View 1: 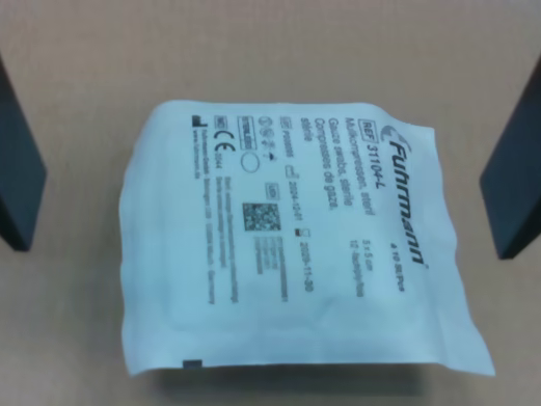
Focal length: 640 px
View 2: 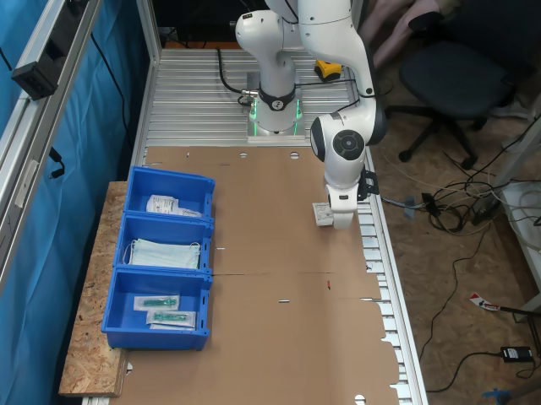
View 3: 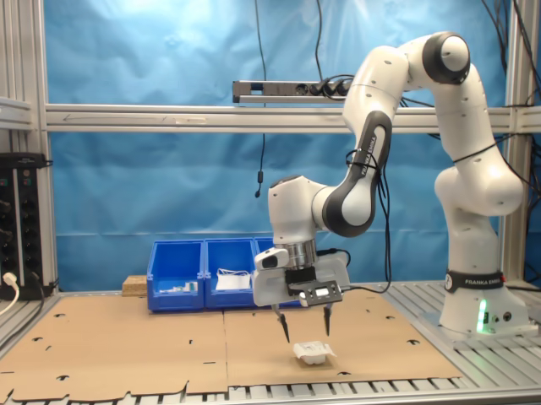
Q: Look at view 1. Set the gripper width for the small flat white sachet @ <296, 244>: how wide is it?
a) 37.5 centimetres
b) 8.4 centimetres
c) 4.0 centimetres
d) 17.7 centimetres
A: b
